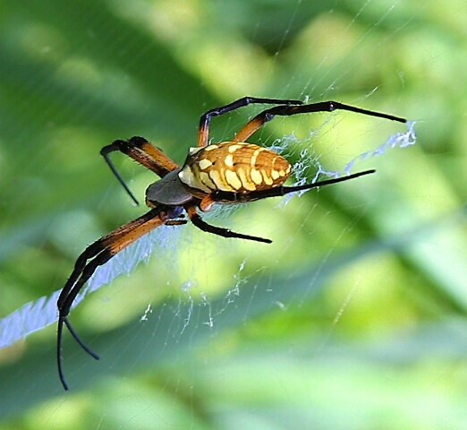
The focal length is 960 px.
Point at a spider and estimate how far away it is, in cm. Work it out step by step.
Position in the image: (196, 188)
Edge pixels: (59, 298), (335, 102)
Apparent size = √((335 − 59)² + (298 − 102)²) = 339 px
Real size ≈ 5.0 cm
Depth = focal length × real size ÷ apparent size = 960 × 5.0 ÷ 339 = 14.2 cm
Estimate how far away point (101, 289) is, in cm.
17.5
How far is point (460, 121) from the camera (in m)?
0.17
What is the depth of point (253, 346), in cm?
18.0
